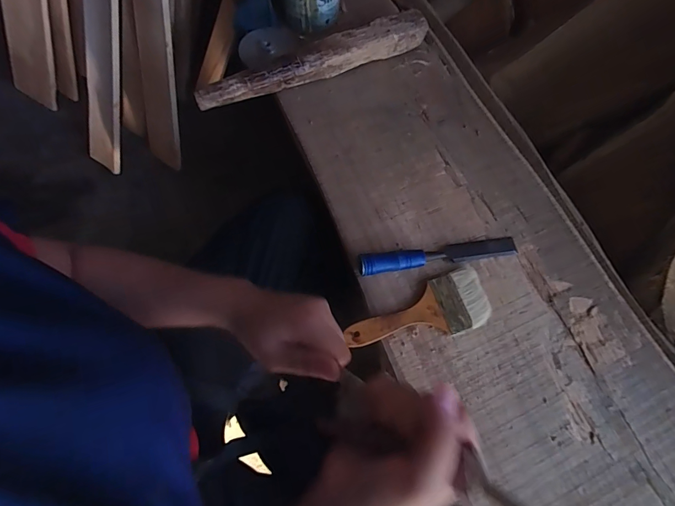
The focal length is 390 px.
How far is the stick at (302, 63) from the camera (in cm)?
61.3
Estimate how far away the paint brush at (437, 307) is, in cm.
49.1
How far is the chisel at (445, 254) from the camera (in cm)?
51.7
